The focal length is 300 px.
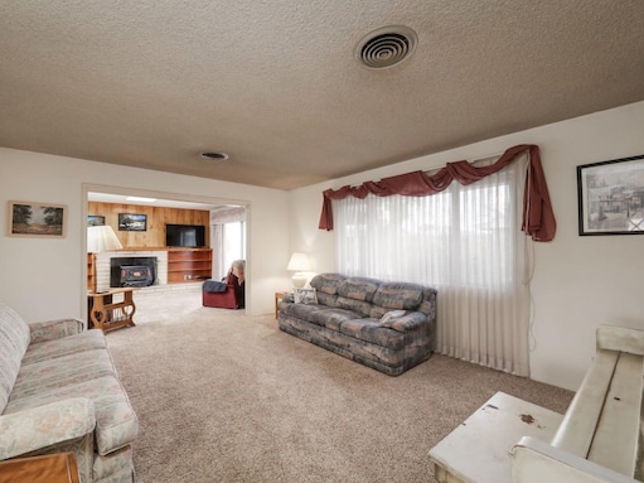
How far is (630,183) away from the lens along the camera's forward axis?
2.50m

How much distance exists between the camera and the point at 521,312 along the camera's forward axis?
299cm

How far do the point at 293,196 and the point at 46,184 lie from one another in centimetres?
355

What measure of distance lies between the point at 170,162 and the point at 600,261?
442cm

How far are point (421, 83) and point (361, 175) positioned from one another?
2.34 m

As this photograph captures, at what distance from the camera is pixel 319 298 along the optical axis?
168 inches

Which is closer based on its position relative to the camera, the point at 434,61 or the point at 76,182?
the point at 434,61

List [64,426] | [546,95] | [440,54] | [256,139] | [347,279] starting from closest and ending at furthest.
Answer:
[64,426], [440,54], [546,95], [256,139], [347,279]

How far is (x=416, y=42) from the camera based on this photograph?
62.8 inches

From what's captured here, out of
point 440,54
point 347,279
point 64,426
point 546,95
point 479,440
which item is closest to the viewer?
point 64,426

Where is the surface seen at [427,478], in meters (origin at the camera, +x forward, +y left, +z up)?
(1.66, -0.55, -1.27)

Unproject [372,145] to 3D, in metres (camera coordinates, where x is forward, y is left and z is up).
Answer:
(3.22, -0.51, 1.02)

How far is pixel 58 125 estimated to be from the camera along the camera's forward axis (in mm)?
2409

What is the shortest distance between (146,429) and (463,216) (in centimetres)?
344

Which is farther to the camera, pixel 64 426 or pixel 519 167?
pixel 519 167

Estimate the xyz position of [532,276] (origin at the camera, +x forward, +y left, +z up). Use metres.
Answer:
(2.95, -1.92, -0.33)

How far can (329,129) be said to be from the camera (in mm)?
2720

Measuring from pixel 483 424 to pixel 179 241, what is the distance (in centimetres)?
828

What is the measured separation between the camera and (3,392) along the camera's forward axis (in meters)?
1.33

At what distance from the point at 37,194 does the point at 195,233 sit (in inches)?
213

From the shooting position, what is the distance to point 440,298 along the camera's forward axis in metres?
3.57

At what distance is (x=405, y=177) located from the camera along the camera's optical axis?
12.2 feet

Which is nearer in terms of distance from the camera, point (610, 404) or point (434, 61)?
point (610, 404)
